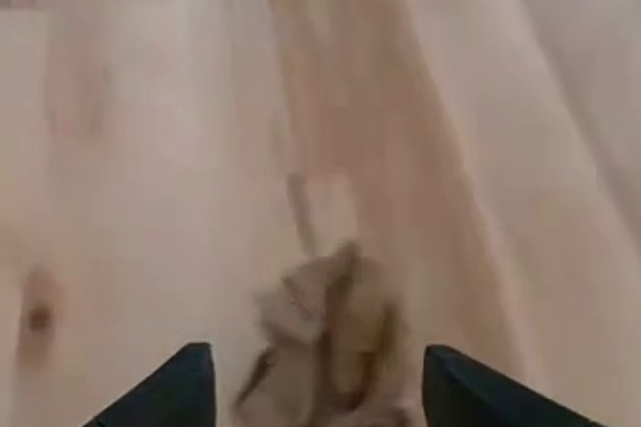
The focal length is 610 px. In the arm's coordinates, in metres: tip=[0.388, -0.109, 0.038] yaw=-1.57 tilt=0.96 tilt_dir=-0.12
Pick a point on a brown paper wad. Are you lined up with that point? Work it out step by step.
Brown paper wad: pixel (327, 409)
Going straight down, the gripper lands at: (300, 421)
Gap right in the image ≈ 0.004 m
Gap up in the image ≈ 0.001 m
Image right, in the arm's axes = (cos(yaw), sin(yaw)) = (cos(-1.57), sin(-1.57)) = (0.001, -1.000)
Image up, in the arm's axes = (-sin(yaw), cos(yaw)) = (1.000, 0.001)
Move = gap right × image right + gap up × image up = 0.004 × (0.001, -1.000) + 0.001 × (1.000, 0.001) = (0.001, -0.004) m
Goal = tip + move = (0.388, -0.109) + (0.001, -0.004) = (0.389, -0.113) m
Distance to move = √(0.001² + (-0.004)²) = 0.004 m
Lined up (within 0.02 m)? 0.004 < 0.02, so yes
